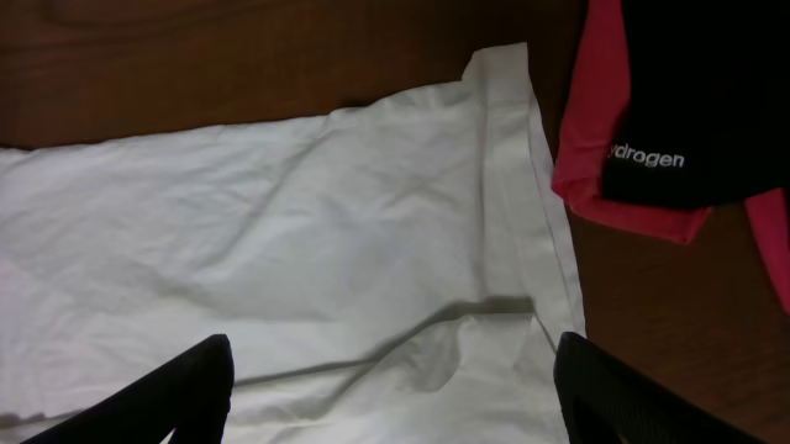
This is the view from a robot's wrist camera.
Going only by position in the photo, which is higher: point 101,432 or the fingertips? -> the fingertips
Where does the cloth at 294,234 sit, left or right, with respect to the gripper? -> left
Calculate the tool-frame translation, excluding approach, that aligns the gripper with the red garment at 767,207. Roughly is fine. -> 9 inches to the right, then 1 inch down
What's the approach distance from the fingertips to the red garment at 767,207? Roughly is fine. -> about 6 inches
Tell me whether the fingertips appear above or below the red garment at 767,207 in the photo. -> below
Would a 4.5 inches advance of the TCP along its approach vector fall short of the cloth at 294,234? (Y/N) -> Y
